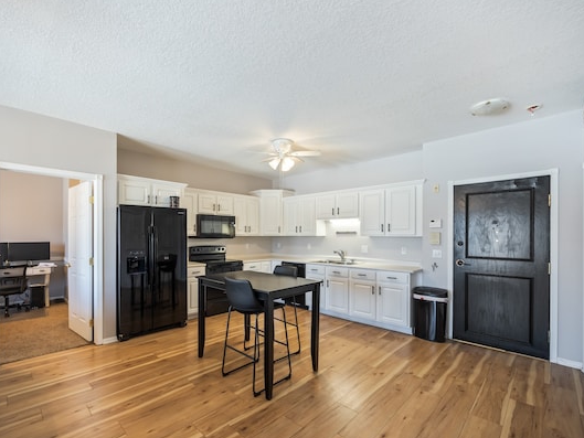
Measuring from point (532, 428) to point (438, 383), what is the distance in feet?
2.34

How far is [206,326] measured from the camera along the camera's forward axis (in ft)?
14.2

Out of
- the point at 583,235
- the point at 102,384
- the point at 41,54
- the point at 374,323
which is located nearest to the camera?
the point at 41,54

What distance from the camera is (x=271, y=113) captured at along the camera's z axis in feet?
10.6

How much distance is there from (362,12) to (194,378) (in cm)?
316

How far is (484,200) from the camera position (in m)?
3.75

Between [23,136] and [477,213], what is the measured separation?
5.18 m

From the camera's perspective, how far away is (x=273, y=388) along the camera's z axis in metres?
2.59

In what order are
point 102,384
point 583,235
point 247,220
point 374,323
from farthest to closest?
point 247,220 → point 374,323 → point 583,235 → point 102,384

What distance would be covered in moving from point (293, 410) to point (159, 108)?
10.0ft

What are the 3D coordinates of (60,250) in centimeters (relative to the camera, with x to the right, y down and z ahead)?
(-485, 67, 613)

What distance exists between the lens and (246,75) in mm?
2478

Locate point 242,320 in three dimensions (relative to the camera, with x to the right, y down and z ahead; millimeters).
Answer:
(-773, 1564, 4630)

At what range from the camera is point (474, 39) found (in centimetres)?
209

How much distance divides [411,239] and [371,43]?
336 cm

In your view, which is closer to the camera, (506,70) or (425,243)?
(506,70)

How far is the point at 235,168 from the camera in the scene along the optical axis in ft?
19.2

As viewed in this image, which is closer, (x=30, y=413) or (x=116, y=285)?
(x=30, y=413)

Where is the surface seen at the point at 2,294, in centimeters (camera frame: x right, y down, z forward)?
(-456, 118, 458)

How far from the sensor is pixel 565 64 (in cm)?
241

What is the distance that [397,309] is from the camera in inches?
165

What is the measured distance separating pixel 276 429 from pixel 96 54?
2.97 meters

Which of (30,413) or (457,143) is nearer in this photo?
(30,413)
